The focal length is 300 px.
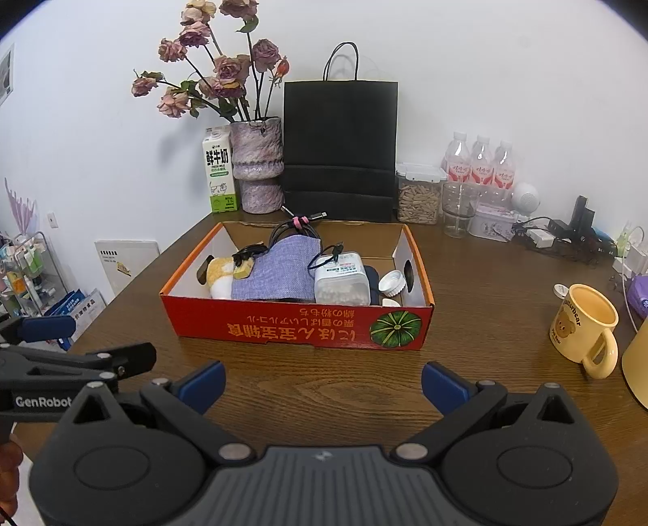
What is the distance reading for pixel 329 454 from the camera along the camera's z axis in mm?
55

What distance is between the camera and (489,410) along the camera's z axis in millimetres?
70

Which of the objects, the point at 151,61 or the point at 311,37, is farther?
the point at 151,61

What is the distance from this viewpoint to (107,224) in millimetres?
1004

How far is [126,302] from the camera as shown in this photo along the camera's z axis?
17.54 inches

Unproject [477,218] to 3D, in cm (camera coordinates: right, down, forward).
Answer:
(34.4, -16.5, 60.3)

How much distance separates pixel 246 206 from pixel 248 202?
0.054ft

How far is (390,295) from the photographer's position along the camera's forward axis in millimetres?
427

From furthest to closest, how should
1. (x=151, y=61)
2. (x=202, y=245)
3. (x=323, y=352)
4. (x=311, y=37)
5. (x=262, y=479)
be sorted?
(x=151, y=61), (x=311, y=37), (x=202, y=245), (x=323, y=352), (x=262, y=479)

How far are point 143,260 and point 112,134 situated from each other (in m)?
0.526

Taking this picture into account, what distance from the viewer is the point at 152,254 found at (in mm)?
1033

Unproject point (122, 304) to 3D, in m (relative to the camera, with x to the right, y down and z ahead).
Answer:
(-0.353, 0.021, 0.443)

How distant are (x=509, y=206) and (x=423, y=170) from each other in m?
0.244

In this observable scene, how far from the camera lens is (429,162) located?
677 millimetres

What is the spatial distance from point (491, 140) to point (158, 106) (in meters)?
0.783

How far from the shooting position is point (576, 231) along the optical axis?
2.006ft

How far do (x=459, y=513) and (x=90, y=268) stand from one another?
1.672 meters

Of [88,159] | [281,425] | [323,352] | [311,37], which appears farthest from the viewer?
[88,159]

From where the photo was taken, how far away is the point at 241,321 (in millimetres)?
344

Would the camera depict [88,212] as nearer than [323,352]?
No

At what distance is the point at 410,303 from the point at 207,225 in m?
0.539

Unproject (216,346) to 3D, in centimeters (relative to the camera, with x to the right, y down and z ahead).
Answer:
(-13.8, 7.0, 36.5)

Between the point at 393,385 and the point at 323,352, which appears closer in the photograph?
the point at 393,385
